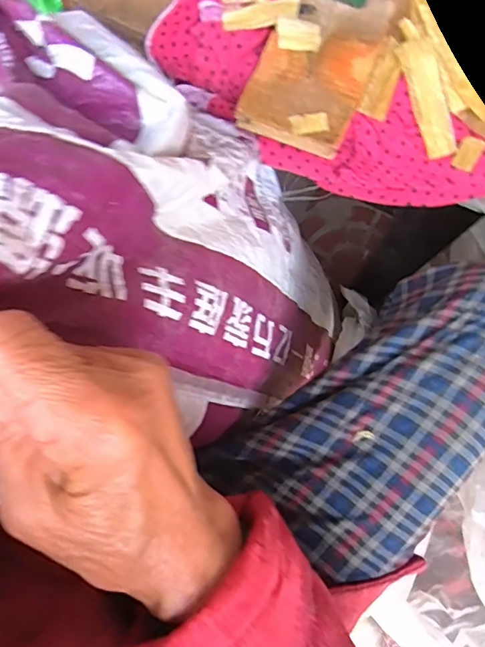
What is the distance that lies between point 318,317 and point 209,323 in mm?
250

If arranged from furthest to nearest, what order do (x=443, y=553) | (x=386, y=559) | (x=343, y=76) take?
(x=443, y=553) → (x=343, y=76) → (x=386, y=559)

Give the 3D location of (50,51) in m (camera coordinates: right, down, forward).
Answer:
(-0.101, -0.143, 0.246)

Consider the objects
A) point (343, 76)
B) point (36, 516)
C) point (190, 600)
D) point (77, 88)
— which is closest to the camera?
point (36, 516)

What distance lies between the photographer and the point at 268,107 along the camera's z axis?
1.104ft

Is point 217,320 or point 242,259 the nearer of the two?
point 217,320

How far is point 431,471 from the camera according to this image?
30.6 centimetres

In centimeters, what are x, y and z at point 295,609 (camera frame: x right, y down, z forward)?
(2.2, 11.8, 19.3)

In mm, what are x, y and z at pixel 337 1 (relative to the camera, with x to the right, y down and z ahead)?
(72, -244, 354)

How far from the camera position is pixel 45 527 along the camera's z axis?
143mm

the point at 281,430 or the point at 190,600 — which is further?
the point at 281,430

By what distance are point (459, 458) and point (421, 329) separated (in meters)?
0.088

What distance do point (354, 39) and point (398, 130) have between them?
0.247 feet

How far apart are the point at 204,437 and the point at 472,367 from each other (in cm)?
18.7

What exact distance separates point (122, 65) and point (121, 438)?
22.5cm

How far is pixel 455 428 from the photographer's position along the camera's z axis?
0.997 ft

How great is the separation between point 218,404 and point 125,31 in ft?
0.989

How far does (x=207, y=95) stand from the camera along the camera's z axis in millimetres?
403

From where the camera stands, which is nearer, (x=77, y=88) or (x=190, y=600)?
(x=190, y=600)

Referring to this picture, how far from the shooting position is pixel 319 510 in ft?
1.037

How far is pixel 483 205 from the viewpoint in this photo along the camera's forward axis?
0.365 meters

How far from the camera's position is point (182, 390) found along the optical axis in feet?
0.933

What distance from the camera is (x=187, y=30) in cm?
36.3
